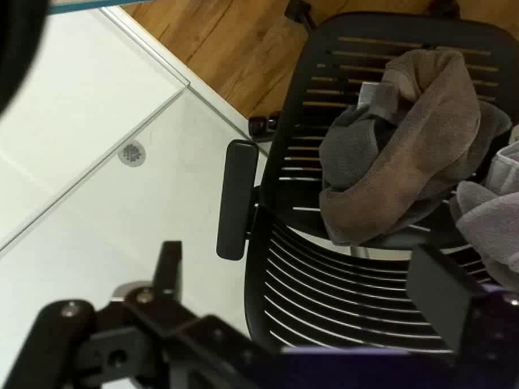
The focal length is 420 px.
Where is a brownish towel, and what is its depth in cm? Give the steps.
Location: (424, 152)
Edges: (365, 240), (461, 54)
Size in the image = √((461 − 365)² + (240 − 54)²) = 209 px
Real size ≈ 40.9 cm
Distance = focal length × real size ÷ size in the image = 420 × 40.9 ÷ 209 = 82.2 cm
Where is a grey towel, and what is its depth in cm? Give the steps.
Location: (389, 178)
Edges: (324, 221), (469, 79)
Size in the image = √((469 − 324)² + (221 − 79)²) = 203 px
Real size ≈ 38.1 cm
Distance = focal length × real size ÷ size in the image = 420 × 38.1 ÷ 203 = 78.8 cm
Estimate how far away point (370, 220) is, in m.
0.874
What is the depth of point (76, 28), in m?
1.277
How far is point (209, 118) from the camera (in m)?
1.442
